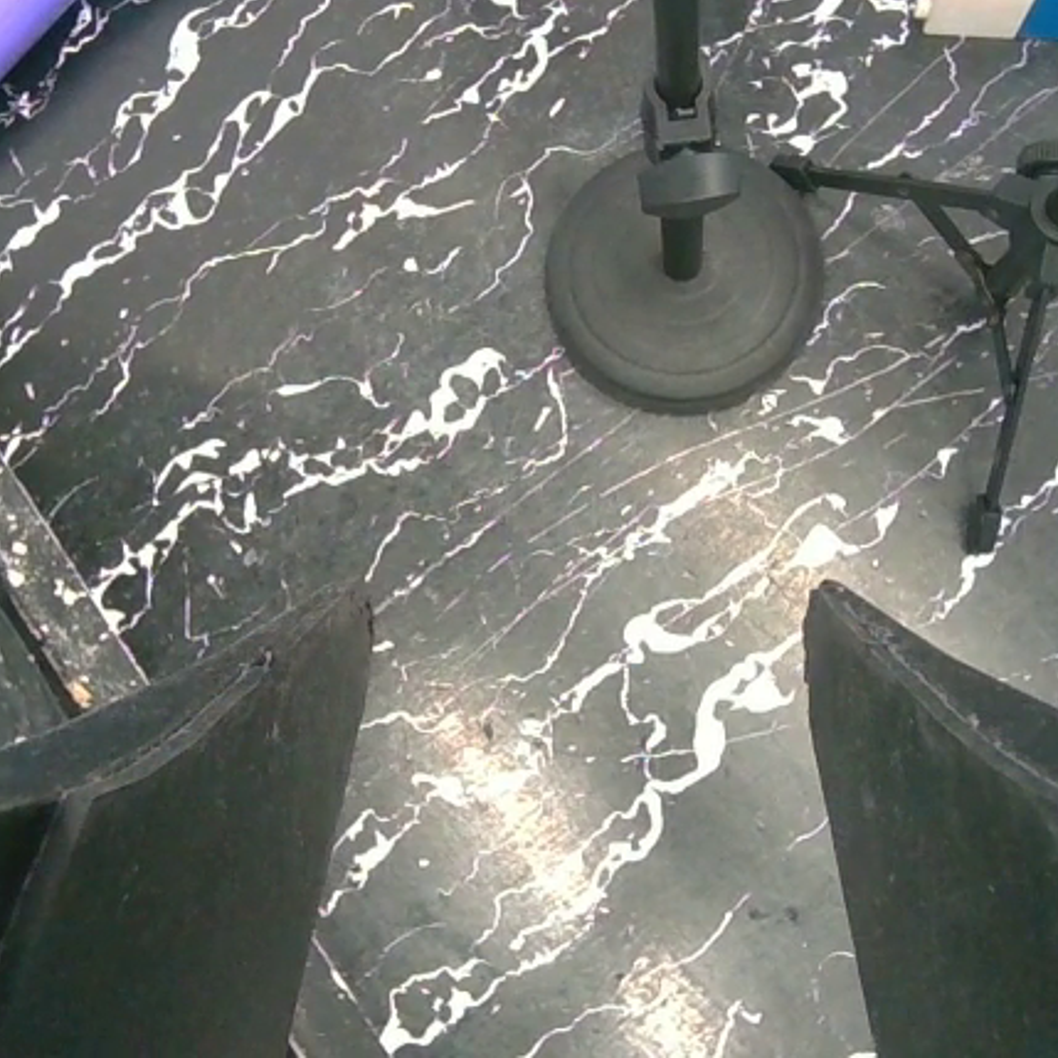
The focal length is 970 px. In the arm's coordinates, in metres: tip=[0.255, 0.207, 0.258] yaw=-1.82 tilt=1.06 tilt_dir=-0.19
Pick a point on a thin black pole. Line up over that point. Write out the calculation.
Thin black pole: pixel (676, 8)
Going straight down, the gripper lands at: (650, 644)
Error right in the picture: about 0.015 m
Error up in the picture: about 0.145 m
Picture right, in the arm's axes = (cos(yaw), sin(yaw)) = (cos(-1.82), sin(-1.82)) = (-0.247, -0.969)
Picture up, in the arm's axes = (-sin(yaw), cos(yaw)) = (0.969, -0.247)
Move = error right * picture right + error up * picture up = 0.015 * (-0.247, -0.969) + 0.145 * (0.969, -0.247) = (0.137, -0.050) m
New position = tip + move = (0.255, 0.207) + (0.137, -0.050) = (0.392, 0.157) m
Length of the move = sqrt(0.137^2 + (-0.050)^2) = 0.146 m
Lined up before moving (within 0.02 m)? 0.146 >= 0.02, so no
